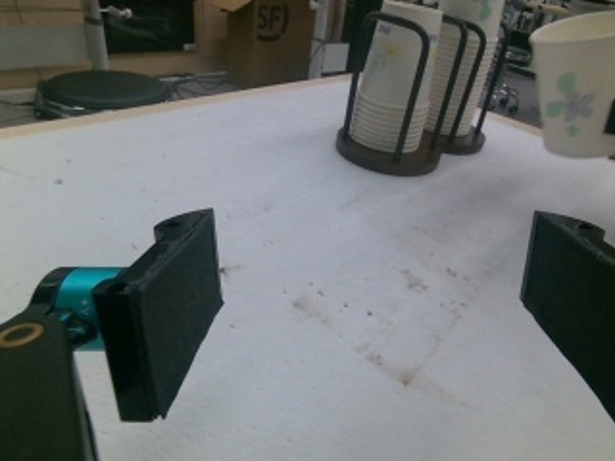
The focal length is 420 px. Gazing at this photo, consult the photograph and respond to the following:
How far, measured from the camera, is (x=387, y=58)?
0.360m

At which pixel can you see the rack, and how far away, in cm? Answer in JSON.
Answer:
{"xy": [408, 152], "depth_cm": 40.3}

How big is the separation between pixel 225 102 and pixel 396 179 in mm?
237

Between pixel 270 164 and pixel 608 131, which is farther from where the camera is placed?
pixel 270 164

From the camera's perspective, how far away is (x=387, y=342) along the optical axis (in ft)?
0.703

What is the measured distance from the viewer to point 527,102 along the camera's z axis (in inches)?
128.09

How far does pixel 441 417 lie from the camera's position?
181mm

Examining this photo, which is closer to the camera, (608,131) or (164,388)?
(164,388)

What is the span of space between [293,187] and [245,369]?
181 millimetres

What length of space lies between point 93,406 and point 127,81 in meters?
1.193

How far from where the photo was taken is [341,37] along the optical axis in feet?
8.418

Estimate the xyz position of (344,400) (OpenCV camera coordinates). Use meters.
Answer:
(0.017, 0.075, 0.184)

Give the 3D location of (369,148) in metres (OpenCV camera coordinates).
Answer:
(0.060, -0.078, 0.398)

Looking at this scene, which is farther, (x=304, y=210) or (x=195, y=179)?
(x=195, y=179)

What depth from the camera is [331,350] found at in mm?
206

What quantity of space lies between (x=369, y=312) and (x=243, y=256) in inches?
3.37

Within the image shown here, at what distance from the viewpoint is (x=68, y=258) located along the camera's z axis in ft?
0.800

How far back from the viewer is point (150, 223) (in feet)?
0.919
